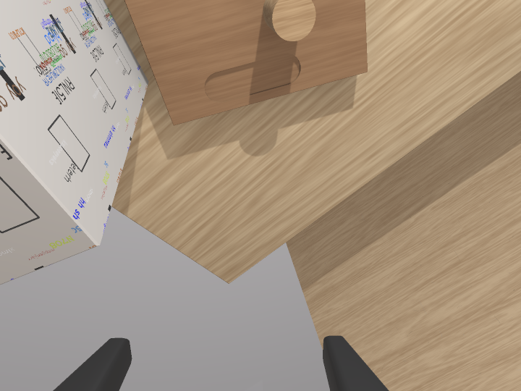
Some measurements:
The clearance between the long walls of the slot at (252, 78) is 28 millimeters.
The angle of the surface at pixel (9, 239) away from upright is 90°.
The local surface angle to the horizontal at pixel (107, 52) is 90°.
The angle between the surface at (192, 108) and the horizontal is 0°.
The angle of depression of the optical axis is 54°.
